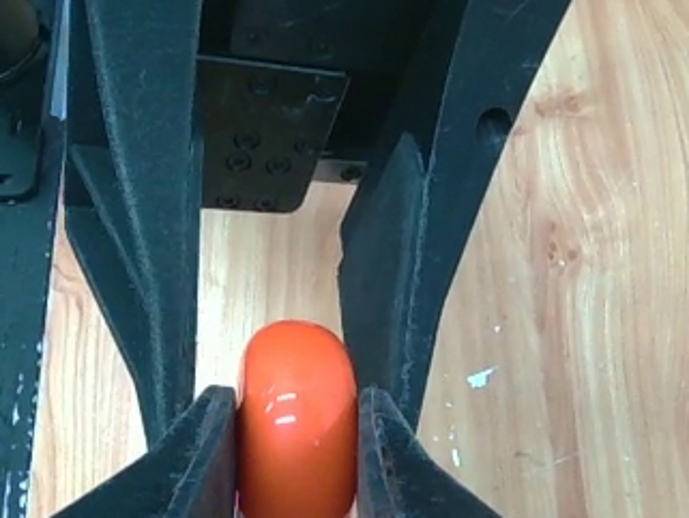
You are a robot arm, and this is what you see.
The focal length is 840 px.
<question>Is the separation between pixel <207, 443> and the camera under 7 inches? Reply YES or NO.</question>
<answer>YES</answer>
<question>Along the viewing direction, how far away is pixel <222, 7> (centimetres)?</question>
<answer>I'd estimate 17.0 centimetres.</answer>
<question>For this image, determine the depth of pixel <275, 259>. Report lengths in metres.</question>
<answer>About 0.448 metres.</answer>
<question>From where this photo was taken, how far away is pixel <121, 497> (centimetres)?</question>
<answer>The camera is 9.3 centimetres from pixel <121, 497>.</answer>
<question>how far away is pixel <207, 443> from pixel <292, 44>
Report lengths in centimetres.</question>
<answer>I get 9.4 centimetres.</answer>
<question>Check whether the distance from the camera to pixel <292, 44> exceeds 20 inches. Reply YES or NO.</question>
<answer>NO</answer>
